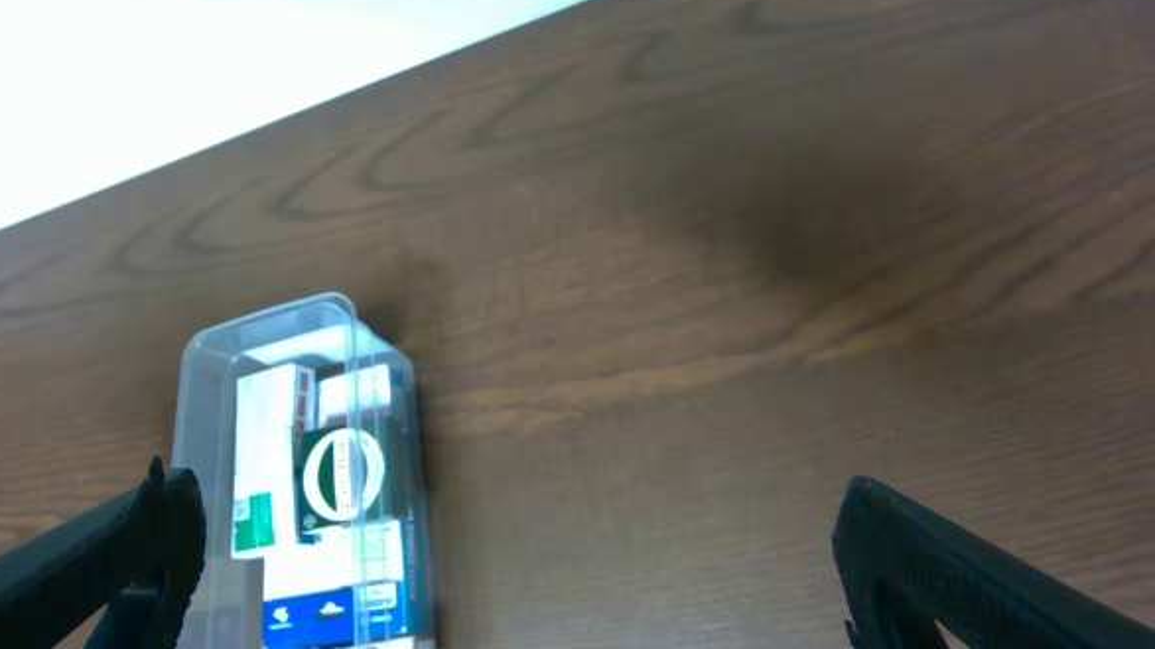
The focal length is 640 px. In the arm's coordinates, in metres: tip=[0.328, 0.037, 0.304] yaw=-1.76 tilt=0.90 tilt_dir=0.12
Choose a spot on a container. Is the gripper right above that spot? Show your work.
Container: at (312, 334)
Spot straight below the gripper: (716, 559)
Offset right in the picture ≈ -0.245 m
Offset up in the picture ≈ 0.141 m
Picture right, in the arm's axes = (cos(yaw), sin(yaw)) = (cos(-1.76), sin(-1.76)) = (-0.188, -0.982)
Picture up, in the arm's axes = (-sin(yaw), cos(yaw)) = (0.982, -0.188)
Move = offset right × picture right + offset up × picture up = -0.245 × (-0.188, -0.982) + 0.141 × (0.982, -0.188) = (0.185, 0.214) m
Goal = tip + move = (0.328, 0.037) + (0.185, 0.214) = (0.513, 0.251) m
Distance to move = √(0.185² + 0.214²) = 0.283 m
Lined up (within 0.02 m)? 0.283 ≥ 0.02, so no
